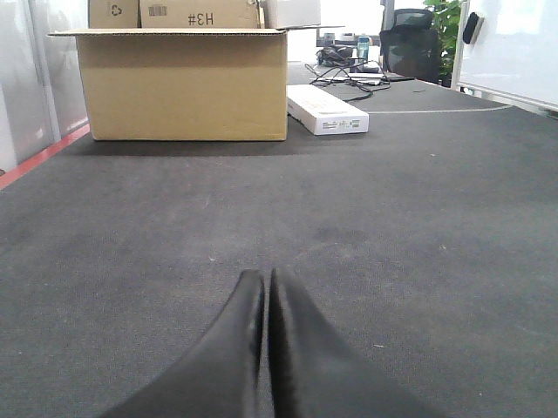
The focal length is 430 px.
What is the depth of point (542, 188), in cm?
70.6
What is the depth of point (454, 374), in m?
0.333
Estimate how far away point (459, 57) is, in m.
1.763
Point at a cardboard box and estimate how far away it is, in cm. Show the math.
Pixel: (200, 84)
Opposite edges: (83, 84), (285, 84)
Span in pixels = 285 - 83 = 202 px
Real span ~ 44.0 cm
Distance from the camera = focal length * real span / span in pixels = 430 * 44.0 / 202 = 93.7 cm
